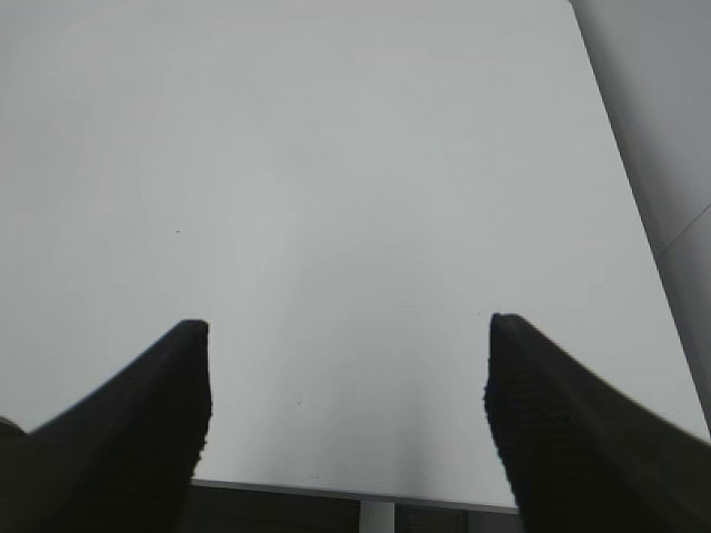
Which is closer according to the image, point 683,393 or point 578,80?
point 683,393

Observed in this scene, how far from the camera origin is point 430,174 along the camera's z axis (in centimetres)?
45.8

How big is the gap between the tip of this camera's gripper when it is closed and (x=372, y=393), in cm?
23.1

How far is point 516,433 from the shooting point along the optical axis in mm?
104

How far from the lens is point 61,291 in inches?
13.94

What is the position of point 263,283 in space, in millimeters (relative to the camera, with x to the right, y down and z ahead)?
(-65, 26, 377)

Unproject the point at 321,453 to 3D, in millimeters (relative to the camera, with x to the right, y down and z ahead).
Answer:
(-21, 120, 318)

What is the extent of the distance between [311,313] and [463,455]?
0.428 feet

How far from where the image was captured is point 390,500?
314 millimetres

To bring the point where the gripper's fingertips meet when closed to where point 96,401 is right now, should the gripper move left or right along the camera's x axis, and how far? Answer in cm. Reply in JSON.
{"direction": "left", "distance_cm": 3.9}

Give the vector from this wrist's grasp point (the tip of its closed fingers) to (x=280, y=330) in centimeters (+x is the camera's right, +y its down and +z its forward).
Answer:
(-5.0, 3.0, 23.7)

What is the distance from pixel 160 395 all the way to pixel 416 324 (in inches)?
11.57

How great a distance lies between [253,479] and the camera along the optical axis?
0.306 m

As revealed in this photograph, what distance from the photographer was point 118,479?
75mm

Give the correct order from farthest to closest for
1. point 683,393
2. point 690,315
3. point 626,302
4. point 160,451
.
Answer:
point 690,315
point 626,302
point 683,393
point 160,451

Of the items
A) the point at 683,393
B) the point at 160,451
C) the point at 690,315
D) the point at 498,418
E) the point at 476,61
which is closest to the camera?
the point at 160,451

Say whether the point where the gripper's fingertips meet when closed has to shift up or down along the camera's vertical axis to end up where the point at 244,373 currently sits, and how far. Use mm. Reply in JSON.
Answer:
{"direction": "down", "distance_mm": 54}

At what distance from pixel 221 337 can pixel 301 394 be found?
0.210ft

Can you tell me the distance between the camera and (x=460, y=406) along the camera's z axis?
34.5 cm

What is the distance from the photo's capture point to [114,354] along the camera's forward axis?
33.5cm

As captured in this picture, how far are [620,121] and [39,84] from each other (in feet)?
1.845

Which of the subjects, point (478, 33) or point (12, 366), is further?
point (478, 33)

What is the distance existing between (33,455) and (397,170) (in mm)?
403

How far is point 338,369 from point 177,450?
9.98 inches

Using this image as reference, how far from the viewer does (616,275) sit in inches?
16.61

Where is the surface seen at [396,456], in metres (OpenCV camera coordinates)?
(0.022, 0.124, 0.323)

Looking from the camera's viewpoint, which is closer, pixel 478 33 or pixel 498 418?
pixel 498 418
